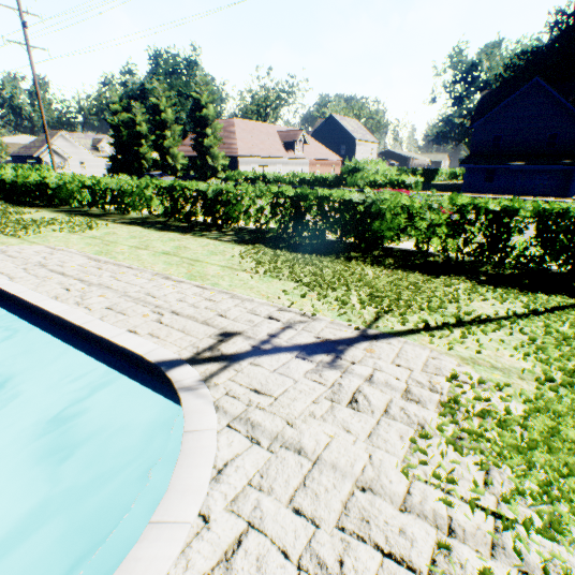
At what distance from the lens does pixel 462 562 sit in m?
2.29

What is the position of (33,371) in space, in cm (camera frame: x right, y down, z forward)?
(-570, 190, 792)

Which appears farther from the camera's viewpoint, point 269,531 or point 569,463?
point 569,463

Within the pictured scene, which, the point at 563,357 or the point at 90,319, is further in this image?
the point at 90,319

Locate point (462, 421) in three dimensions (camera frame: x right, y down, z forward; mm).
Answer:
(1878, 1428, 3585)

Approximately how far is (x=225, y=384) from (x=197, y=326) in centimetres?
177

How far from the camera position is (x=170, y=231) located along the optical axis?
546 inches

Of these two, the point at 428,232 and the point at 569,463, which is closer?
the point at 569,463

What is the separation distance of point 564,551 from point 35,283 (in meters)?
9.45

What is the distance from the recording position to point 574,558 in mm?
2294

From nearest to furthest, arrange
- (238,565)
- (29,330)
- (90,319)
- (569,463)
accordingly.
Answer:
(238,565)
(569,463)
(90,319)
(29,330)

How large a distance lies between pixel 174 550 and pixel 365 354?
3.26 meters

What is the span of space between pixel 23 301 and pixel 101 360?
8.91ft

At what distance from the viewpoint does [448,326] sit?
5.62 m

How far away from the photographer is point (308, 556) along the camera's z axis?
7.70 feet

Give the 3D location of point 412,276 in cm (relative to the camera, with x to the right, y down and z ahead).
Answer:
(305, -27, 825)

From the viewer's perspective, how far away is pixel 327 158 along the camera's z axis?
176 ft

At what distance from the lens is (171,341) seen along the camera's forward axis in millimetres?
5255

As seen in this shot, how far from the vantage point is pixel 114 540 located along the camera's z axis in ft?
17.7

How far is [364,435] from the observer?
3.41 m

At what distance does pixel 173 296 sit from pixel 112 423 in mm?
2522

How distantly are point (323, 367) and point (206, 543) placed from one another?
98.1 inches

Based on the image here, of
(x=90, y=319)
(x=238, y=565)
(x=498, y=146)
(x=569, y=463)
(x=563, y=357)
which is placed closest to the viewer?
(x=238, y=565)
